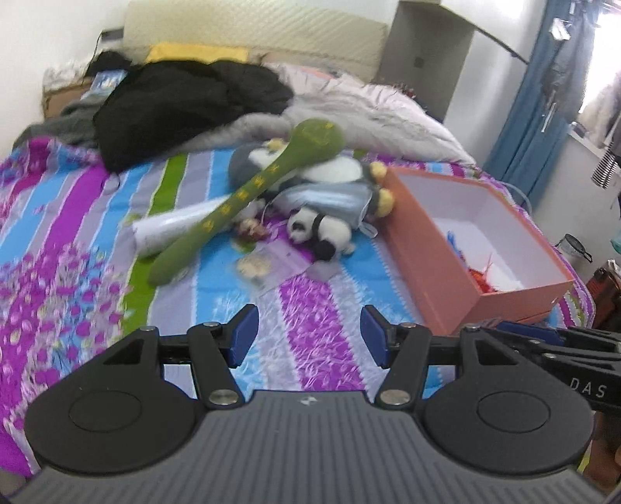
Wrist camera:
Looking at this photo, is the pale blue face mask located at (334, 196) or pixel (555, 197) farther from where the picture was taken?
pixel (555, 197)
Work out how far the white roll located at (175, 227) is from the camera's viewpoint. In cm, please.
41.2 centimeters
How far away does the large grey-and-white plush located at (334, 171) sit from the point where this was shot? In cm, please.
52.3 centimeters
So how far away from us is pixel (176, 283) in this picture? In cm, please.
38.2 centimeters
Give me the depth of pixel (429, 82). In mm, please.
1890 millimeters
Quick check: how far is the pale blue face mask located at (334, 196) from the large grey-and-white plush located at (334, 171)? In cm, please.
6.9 centimeters
